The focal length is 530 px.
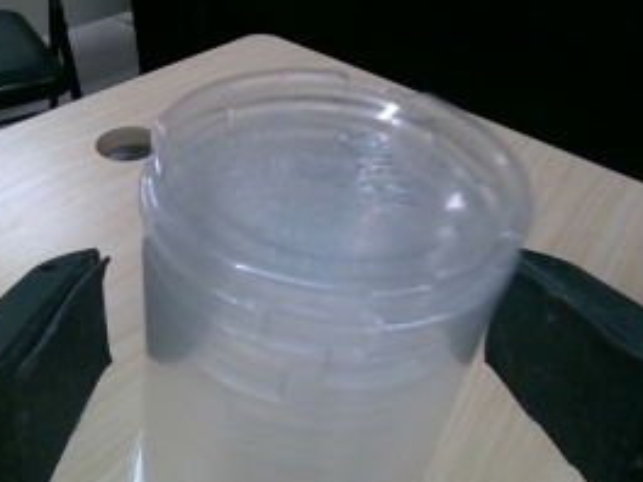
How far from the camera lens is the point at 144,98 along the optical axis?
1.450ft

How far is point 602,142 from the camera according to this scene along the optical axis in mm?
840

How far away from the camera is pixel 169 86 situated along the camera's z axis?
464mm

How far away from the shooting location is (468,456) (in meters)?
0.247

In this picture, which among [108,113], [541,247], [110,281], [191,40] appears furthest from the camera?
[191,40]

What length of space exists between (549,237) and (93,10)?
5.425 ft

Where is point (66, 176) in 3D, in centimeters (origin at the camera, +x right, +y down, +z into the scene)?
(-17.9, -4.6, 35.1)

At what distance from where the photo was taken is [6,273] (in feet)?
0.918

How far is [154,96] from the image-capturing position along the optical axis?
1.472 feet

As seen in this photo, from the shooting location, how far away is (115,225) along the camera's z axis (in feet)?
1.057

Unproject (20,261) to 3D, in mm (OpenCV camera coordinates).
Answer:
(-176, 12, 288)

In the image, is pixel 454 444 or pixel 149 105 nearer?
pixel 454 444

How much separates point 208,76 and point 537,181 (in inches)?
11.57

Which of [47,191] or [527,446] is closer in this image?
[527,446]

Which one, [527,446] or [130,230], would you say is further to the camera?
[130,230]

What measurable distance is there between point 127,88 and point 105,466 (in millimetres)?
343

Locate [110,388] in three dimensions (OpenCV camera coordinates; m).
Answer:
(-0.100, 0.070, 0.240)

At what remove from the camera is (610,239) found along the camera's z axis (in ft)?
1.251

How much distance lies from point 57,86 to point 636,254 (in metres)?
0.986

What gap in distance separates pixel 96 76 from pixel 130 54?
0.192m

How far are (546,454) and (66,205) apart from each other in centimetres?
30.4

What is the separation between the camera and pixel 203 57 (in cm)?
51.7

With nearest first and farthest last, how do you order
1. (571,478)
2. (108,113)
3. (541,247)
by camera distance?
1. (571,478)
2. (541,247)
3. (108,113)
